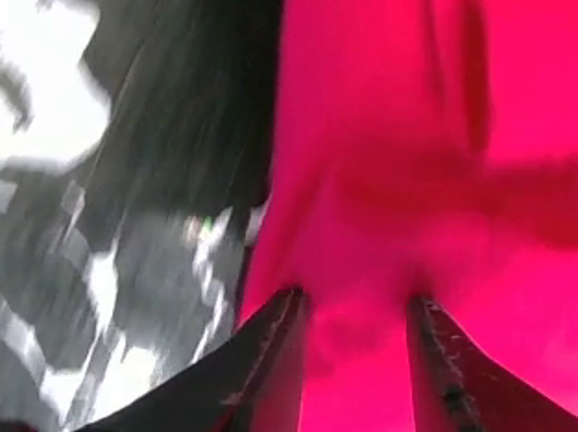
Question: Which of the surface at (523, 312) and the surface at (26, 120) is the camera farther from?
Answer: the surface at (523, 312)

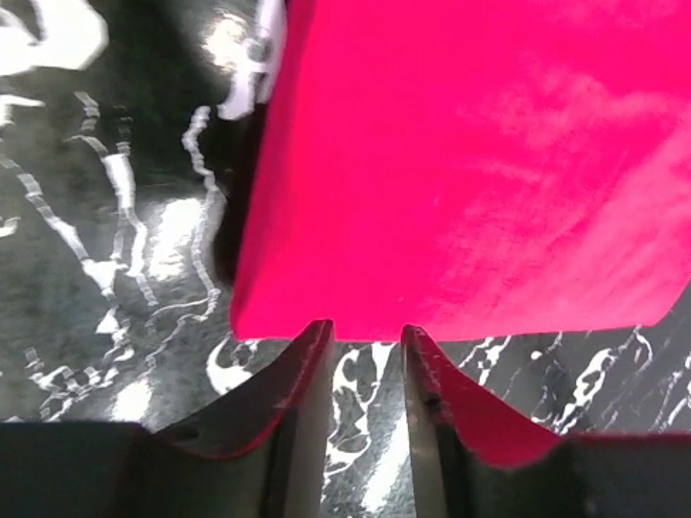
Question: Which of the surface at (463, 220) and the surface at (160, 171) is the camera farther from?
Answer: the surface at (463, 220)

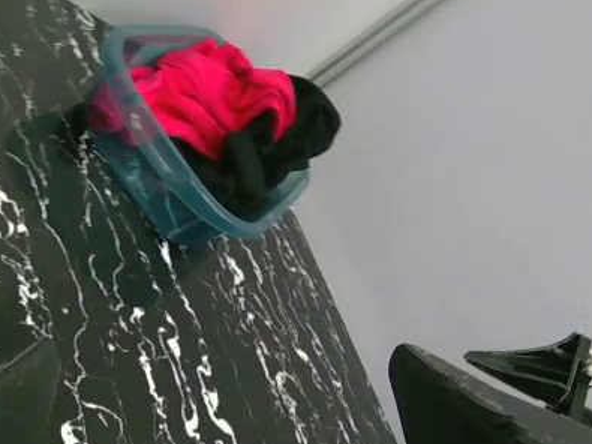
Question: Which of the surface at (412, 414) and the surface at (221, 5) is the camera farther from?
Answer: the surface at (221, 5)

